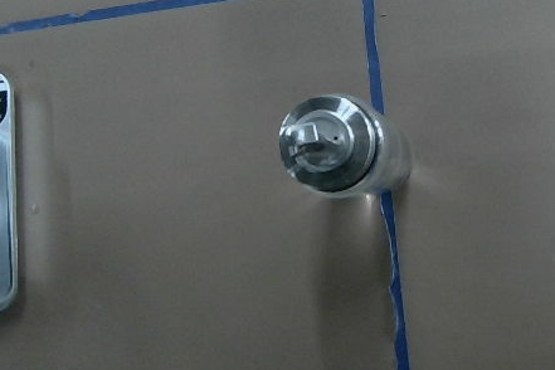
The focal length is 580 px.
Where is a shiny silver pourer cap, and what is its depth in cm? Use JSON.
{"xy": [327, 135], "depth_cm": 30.1}
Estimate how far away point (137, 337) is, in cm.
48.3
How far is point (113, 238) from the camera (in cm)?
49.7
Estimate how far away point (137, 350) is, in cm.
48.1
